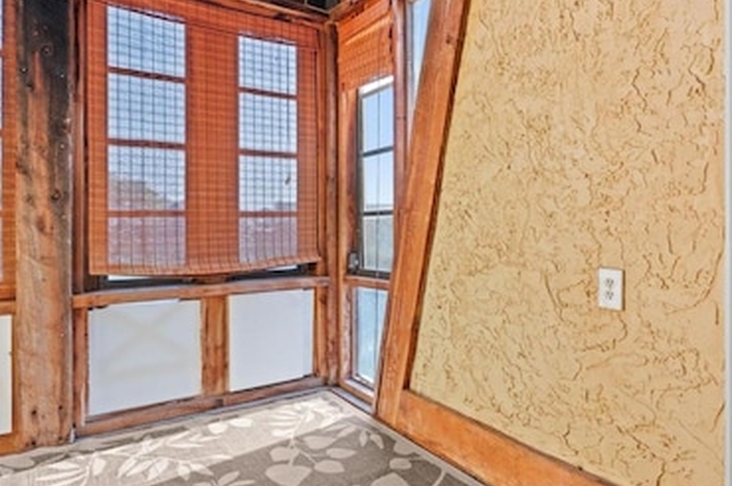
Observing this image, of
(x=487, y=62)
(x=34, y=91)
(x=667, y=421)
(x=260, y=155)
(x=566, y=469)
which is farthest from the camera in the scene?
(x=260, y=155)

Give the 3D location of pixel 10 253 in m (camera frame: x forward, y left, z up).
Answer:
(2.66, 1.59, -0.04)

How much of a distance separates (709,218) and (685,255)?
13 centimetres

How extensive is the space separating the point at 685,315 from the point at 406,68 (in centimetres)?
199

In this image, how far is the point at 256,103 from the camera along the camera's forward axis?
317cm

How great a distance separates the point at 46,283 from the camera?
2.69 meters

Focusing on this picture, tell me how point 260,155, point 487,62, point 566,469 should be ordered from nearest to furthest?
point 566,469 → point 487,62 → point 260,155

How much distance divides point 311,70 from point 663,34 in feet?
7.53

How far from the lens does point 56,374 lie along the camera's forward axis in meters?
2.73

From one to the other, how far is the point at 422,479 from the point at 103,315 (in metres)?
1.78

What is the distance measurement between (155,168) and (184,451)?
1.41 m

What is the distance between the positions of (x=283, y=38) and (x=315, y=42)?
0.21 m

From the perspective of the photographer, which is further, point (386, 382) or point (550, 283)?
point (386, 382)

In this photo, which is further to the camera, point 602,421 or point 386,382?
point 386,382

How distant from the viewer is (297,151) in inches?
131

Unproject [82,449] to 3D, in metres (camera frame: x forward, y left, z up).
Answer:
(2.71, 1.29, -0.95)

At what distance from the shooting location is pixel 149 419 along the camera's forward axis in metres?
3.00

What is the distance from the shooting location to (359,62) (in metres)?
3.18

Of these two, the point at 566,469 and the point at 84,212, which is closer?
the point at 566,469

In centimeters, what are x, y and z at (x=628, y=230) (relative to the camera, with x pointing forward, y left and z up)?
(157, -81, 4)

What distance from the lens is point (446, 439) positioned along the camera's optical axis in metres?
2.37

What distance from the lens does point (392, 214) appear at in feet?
10.2

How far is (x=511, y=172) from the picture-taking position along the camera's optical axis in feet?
6.64
